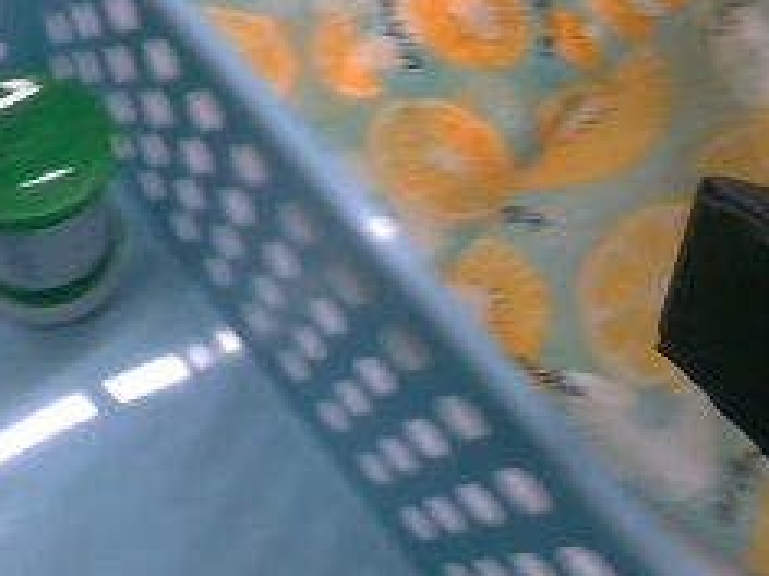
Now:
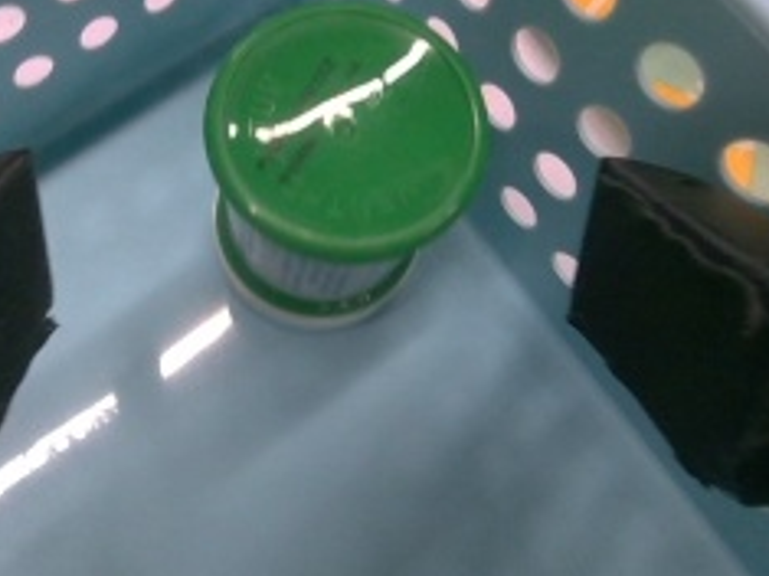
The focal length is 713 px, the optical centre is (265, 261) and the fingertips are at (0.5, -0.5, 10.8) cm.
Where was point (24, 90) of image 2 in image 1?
out of view
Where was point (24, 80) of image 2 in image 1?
out of view
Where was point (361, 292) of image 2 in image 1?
[84, 276]
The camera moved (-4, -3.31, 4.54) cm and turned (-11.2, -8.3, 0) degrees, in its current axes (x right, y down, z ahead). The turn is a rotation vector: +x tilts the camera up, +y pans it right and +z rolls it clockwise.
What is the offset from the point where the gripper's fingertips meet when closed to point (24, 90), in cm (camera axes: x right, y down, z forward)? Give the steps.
In image 1: out of view, so can't triangulate
Depth by eye ~ 14.0 cm
Right of the camera = (x - centre x) * depth / focal length = (24 - 265) * 14.0 / 713 = -4.7 cm
Down from the camera = (y - centre y) * depth / focal length = (90 - 261) * 14.0 / 713 = -3.4 cm
Offset = (right, down, depth) - fingertips = (-4.7, -3.4, 14.0) - (0.5, -0.5, 10.8) = (-5.2, -2.9, 3.2) cm
Is that point where the fingertips would close? no
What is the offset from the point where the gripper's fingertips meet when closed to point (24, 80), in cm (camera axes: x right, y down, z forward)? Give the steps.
In image 1: out of view, so can't triangulate
Depth by eye ~ 13.8 cm
Right of the camera = (x - centre x) * depth / focal length = (24 - 265) * 13.8 / 713 = -4.7 cm
Down from the camera = (y - centre y) * depth / focal length = (80 - 261) * 13.8 / 713 = -3.5 cm
Offset = (right, down, depth) - fingertips = (-4.7, -3.5, 13.8) - (0.5, -0.5, 10.8) = (-5.2, -3.0, 3.0) cm
Is that point where the fingertips would close? no
